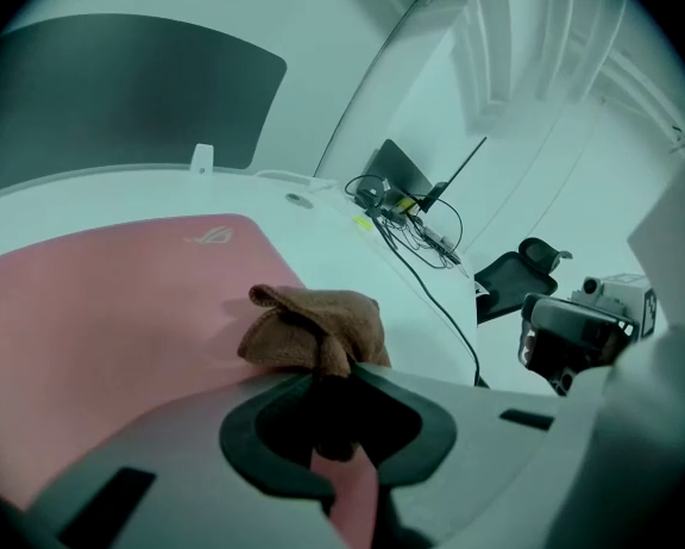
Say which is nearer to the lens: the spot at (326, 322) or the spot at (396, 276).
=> the spot at (326, 322)
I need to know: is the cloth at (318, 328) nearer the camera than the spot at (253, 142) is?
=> yes
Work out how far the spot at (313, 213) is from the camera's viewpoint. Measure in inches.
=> around 14.3 inches
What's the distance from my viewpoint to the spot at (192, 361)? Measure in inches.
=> around 3.5 inches
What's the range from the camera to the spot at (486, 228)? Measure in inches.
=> around 47.8 inches
